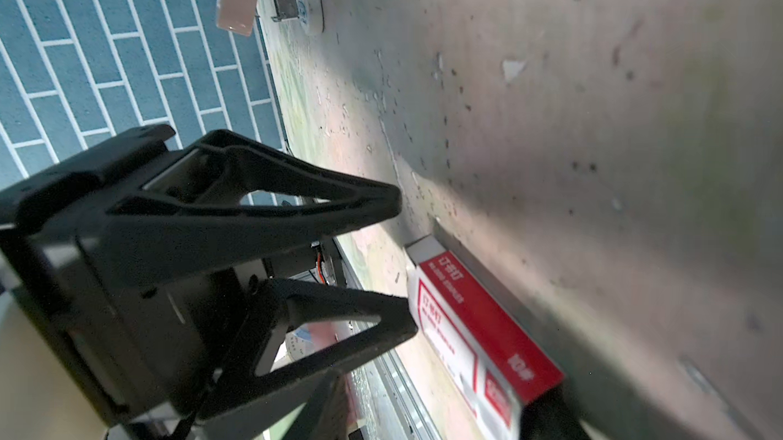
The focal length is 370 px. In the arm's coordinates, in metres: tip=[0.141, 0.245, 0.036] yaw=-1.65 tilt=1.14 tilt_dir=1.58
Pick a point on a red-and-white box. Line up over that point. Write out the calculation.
Red-and-white box: at (502, 372)
Going straight down, the gripper lands at: (460, 370)
Error right in the picture ≈ 0.012 m
Error up in the picture ≈ 0.015 m
Picture right, in the arm's axes = (cos(yaw), sin(yaw)) = (cos(-1.65), sin(-1.65)) = (-0.079, -0.997)
Picture up, in the arm's axes = (-sin(yaw), cos(yaw)) = (0.997, -0.079)
Move = error right × picture right + error up × picture up = 0.012 × (-0.079, -0.997) + 0.015 × (0.997, -0.079) = (0.014, -0.013) m
Target = tip + move = (0.141, 0.245) + (0.014, -0.013) = (0.155, 0.232) m
Distance to move = √(0.014² + (-0.013)²) = 0.019 m
Lined up to begin with (within 0.02 m)? 0.019 < 0.02, so yes
